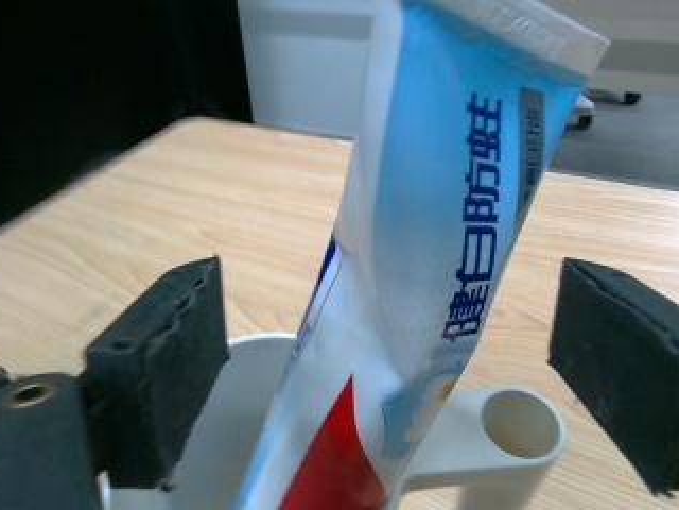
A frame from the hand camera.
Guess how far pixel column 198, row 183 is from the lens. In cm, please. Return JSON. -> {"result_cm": 42.1}
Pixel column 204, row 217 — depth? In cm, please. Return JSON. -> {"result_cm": 37.8}
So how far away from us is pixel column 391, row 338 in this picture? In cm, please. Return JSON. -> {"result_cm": 7.0}
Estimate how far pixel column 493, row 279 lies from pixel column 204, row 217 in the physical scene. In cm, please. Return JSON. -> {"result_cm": 33.6}
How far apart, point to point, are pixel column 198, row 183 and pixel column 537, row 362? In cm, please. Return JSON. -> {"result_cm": 31.8}
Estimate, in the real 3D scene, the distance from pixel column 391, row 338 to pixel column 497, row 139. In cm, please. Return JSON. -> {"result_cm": 3.3}
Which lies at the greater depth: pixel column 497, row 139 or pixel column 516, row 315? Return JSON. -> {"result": "pixel column 516, row 315"}
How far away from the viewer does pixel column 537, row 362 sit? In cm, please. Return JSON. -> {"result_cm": 24.8}
